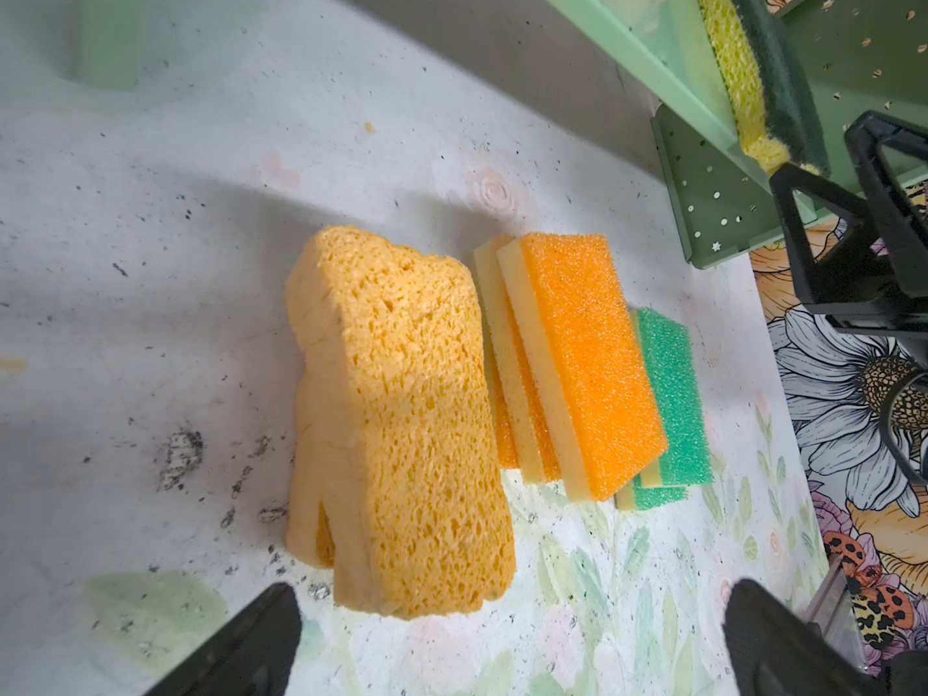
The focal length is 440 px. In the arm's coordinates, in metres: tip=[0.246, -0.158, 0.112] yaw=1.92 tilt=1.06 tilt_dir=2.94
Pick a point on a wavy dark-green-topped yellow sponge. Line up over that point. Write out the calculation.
Wavy dark-green-topped yellow sponge: pixel (763, 75)
Spot straight below the gripper: (411, 599)
Offset right in the picture ≈ 0.148 m
Offset up in the picture ≈ 0.237 m
Picture right, in the arm's axes = (cos(yaw), sin(yaw)) = (cos(1.92), sin(1.92)) = (-0.342, 0.940)
Picture up, in the arm's axes = (-sin(yaw), cos(yaw)) = (-0.940, -0.342)
Move = offset right · picture right + offset up · picture up = 0.148 · (-0.342, 0.940) + 0.237 · (-0.940, -0.342) = (-0.273, 0.058) m
New position = tip + move = (0.246, -0.158) + (-0.273, 0.058) = (-0.027, -0.100) m
Distance to move = √((-0.273)² + 0.058²) = 0.279 m
Lined up already (within 0.02 m)? 0.279 ≥ 0.02, so no
